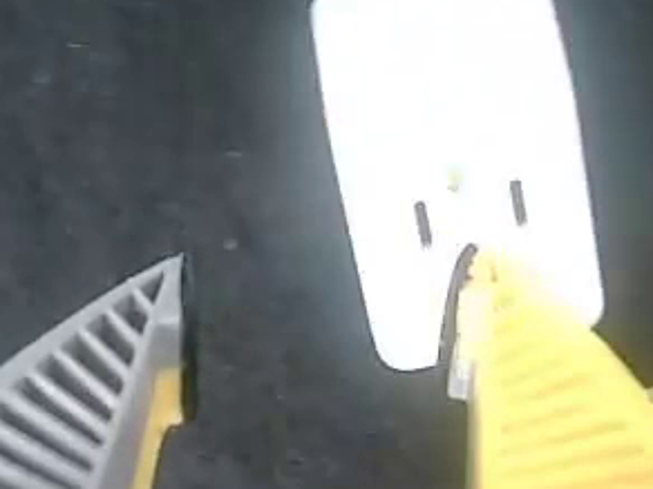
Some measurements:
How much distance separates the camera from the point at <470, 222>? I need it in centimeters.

13.3 centimeters

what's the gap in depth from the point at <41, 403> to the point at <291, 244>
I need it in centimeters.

4.8 centimeters

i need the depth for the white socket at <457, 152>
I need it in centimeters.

13.3 centimeters

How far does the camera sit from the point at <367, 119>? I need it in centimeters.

13.5 centimeters

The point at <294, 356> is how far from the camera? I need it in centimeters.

15.3 centimeters

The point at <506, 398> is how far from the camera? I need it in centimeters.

10.4 centimeters

